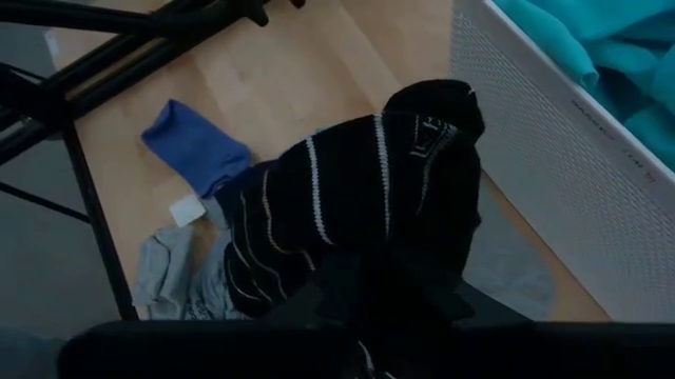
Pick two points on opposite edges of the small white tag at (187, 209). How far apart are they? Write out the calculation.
Real size ≈ 3.7 cm
Opposite edges: (174, 217), (200, 202)
Size in the image = sqrt((200 - 174)^2 + (217 - 202)^2) = 30 px
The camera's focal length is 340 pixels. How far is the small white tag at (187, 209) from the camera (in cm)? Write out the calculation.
Distance = focal length * real size / size in the image = 340 * 3.7 / 30 = 41.9 cm
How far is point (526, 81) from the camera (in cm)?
21.2
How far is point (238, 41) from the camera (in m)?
0.49
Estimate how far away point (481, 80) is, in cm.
26.7
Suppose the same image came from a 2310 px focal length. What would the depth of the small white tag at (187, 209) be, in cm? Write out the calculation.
Distance = focal length * real size / size in the image = 2310 * 3.7 / 30 = 284.9 cm
